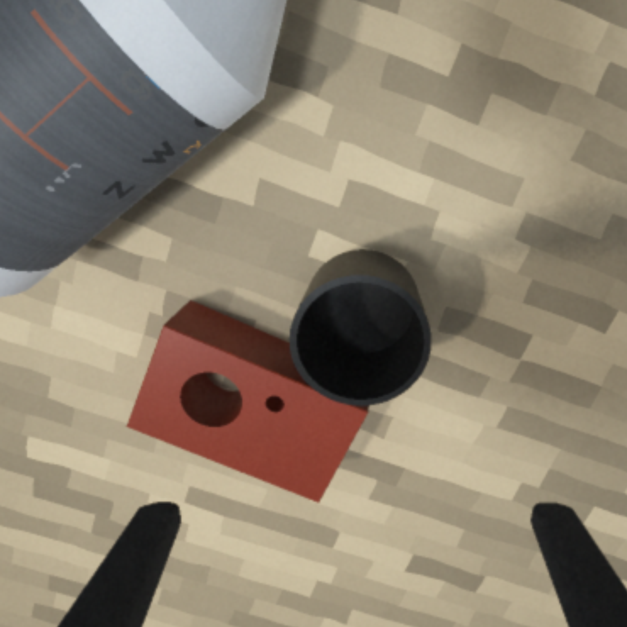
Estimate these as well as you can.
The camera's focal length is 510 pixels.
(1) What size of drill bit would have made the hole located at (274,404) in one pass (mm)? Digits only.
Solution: 7
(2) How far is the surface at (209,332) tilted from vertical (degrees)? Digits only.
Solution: 0
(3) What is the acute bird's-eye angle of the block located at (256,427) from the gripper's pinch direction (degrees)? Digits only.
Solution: 25
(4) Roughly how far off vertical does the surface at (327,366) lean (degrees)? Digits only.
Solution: 1
